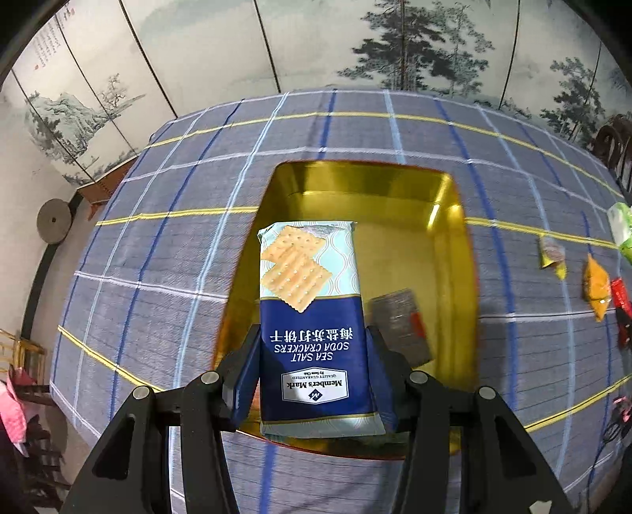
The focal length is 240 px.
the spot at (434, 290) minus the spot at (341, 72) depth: -497 millimeters
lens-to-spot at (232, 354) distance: 90 millimeters
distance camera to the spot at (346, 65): 661 millimeters
